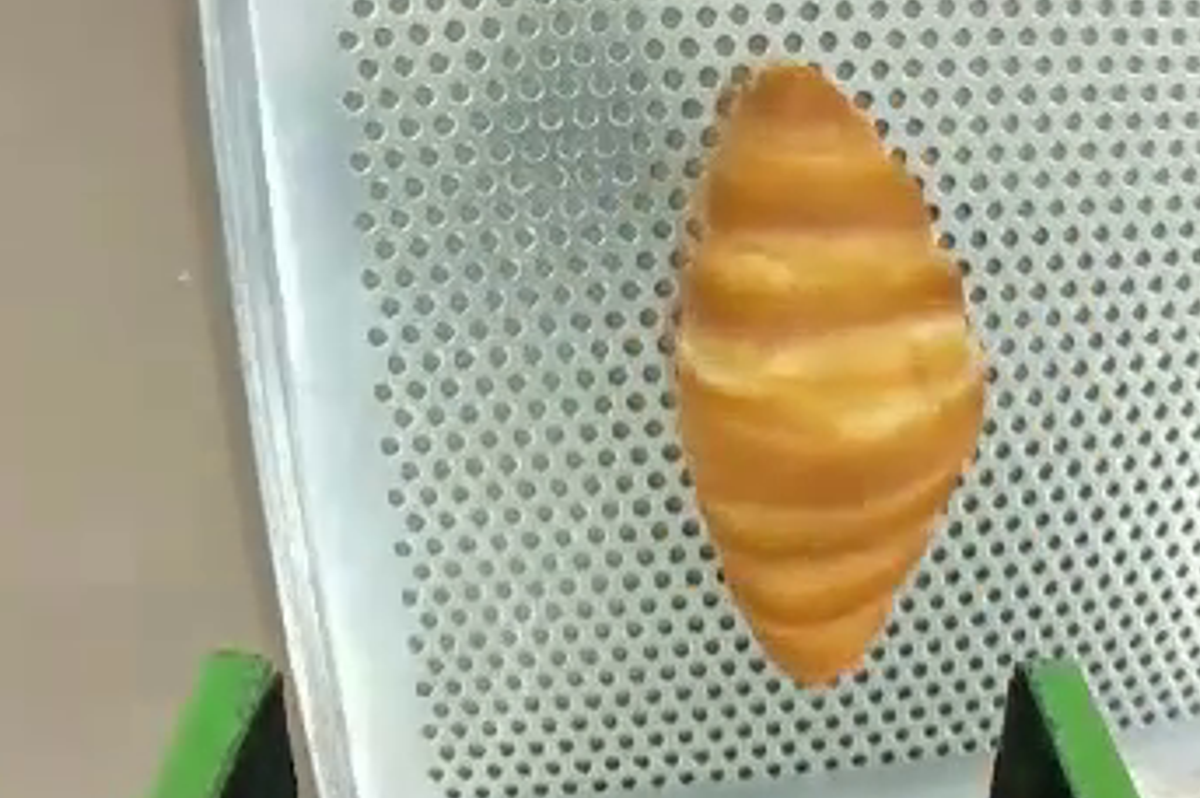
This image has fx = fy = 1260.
> The golden croissant seen at (830, 358) — how wide is it in reality?
A. 8 millimetres
B. 17 millimetres
C. 64 millimetres
D. 33 millimetres
C. 64 millimetres
> I'd like the real length of the golden croissant seen at (830, 358), please.
A. 126 millimetres
B. 207 millimetres
A. 126 millimetres
> What is the distance between the camera and the golden croissant seen at (830, 358)?
A. 157 millimetres
B. 422 millimetres
C. 257 millimetres
C. 257 millimetres
